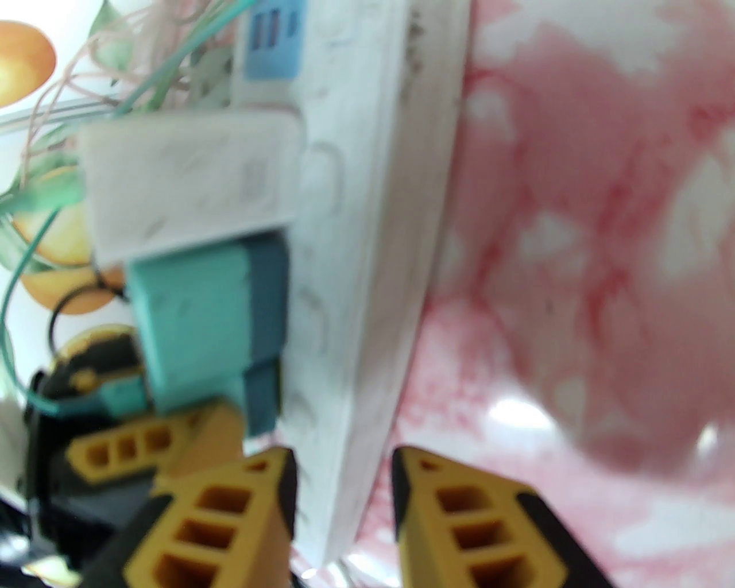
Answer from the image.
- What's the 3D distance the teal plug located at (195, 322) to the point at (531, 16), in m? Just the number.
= 0.117
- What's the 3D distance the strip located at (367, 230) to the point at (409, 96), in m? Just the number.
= 0.032
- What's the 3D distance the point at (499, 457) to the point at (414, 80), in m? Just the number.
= 0.109
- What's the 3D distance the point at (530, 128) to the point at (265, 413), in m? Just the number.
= 0.124
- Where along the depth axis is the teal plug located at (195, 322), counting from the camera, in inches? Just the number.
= 3.9
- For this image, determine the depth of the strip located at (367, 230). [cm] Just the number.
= 8.6
